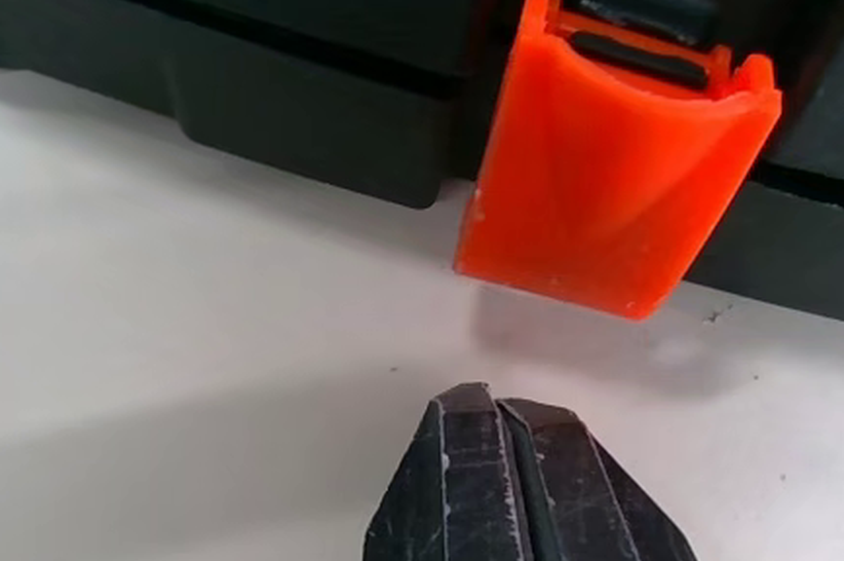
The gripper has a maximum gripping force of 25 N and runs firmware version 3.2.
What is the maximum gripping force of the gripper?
25 N

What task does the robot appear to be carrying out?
The gripper appears to be approaching the orange latch on the black case, possibly to operate it.

Edge to edge, how wide is the latch near 616,147?
1.0 in.

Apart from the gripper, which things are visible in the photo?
Black case, orange latch, white surface

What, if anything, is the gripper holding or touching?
The gripper does not appear to be holding or touching anything.

